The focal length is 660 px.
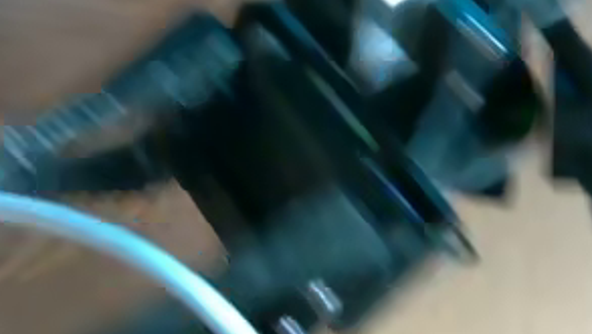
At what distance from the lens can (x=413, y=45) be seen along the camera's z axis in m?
0.16

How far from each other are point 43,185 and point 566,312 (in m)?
0.82

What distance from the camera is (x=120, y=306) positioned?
0.59 m

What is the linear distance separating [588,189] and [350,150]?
10.0cm

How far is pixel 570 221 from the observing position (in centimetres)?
83.1

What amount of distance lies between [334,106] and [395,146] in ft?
0.07

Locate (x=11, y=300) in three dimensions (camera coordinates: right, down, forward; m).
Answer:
(-0.209, 0.099, 0.503)

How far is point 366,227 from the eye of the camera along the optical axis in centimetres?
16.7

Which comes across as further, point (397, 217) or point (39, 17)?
point (39, 17)

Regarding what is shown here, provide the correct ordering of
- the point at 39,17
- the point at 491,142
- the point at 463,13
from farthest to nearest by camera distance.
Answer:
the point at 39,17 > the point at 491,142 > the point at 463,13

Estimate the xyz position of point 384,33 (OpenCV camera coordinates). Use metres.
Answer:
(0.021, -0.031, 0.153)

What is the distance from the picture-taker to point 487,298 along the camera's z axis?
893 millimetres

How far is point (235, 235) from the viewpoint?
0.706 feet

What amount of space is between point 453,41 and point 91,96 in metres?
0.09

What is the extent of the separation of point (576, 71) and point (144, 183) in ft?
0.50

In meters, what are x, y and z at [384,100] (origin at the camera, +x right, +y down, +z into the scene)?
(0.025, -0.019, 0.185)

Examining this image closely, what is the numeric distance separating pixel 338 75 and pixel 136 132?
60 millimetres

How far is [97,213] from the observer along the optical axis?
61.2cm

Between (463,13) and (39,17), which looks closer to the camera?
(463,13)

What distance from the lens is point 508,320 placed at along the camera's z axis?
887 mm

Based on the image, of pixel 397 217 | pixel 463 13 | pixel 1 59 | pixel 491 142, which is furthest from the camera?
pixel 1 59

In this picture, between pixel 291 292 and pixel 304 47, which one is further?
pixel 304 47

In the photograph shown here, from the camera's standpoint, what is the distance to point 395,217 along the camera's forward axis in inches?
6.96
